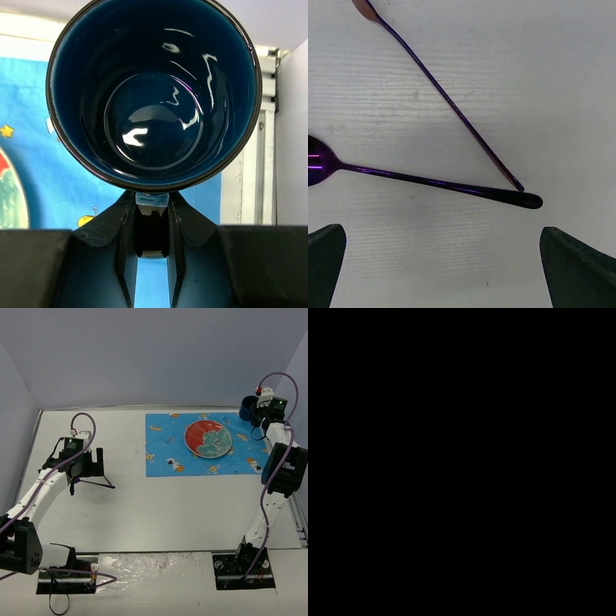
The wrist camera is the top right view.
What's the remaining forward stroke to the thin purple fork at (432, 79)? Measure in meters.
About 0.126 m, forward only.
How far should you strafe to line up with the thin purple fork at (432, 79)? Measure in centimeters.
That's 1.0 cm to the left.
